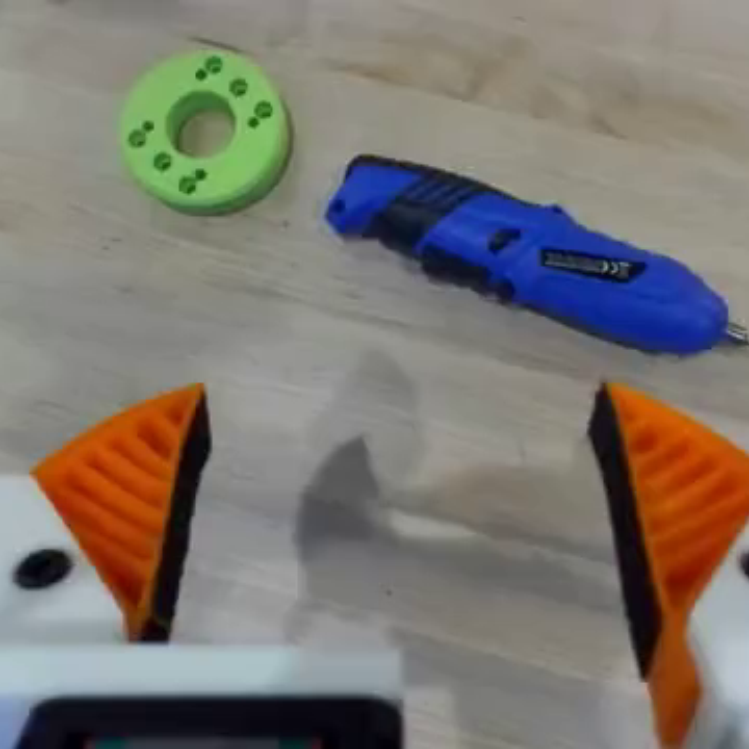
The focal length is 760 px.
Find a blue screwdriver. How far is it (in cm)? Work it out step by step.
Position in the image: (533, 229)
Opposite edges: (340, 185), (748, 335)
Size in the image = √((748 − 340)² + (335 − 185)²) = 435 px
Actual size ≈ 22.7 cm
Depth = focal length × actual size / size in the image = 760 × 22.7 / 435 = 39.7 cm
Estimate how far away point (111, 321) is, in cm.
41.3
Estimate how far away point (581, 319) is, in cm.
37.6
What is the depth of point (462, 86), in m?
0.429
